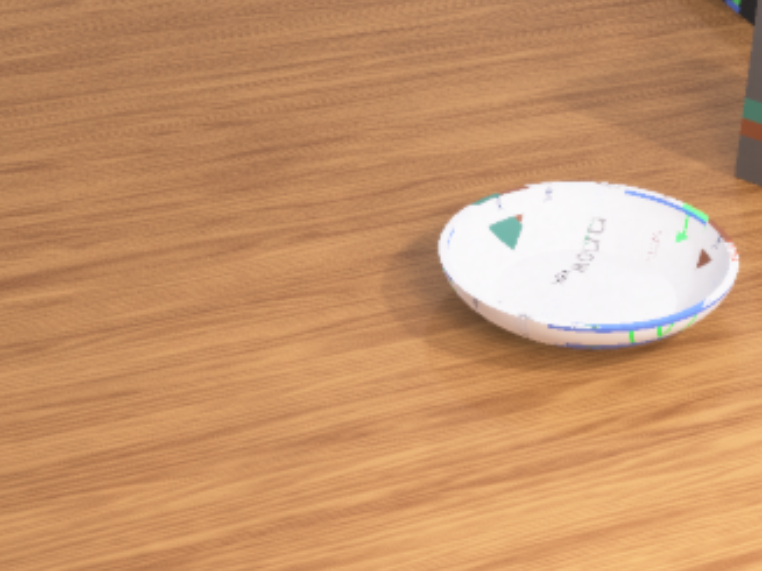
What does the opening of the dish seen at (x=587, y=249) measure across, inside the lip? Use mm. Approximately 131 millimetres
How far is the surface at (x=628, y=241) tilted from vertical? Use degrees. Approximately 55°
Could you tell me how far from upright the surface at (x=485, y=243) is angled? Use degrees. Approximately 47°
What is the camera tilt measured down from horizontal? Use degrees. Approximately 31°
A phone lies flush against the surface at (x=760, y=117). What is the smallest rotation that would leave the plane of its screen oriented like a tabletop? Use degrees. Approximately 90°
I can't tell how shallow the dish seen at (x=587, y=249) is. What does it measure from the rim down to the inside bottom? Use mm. Approximately 25 millimetres
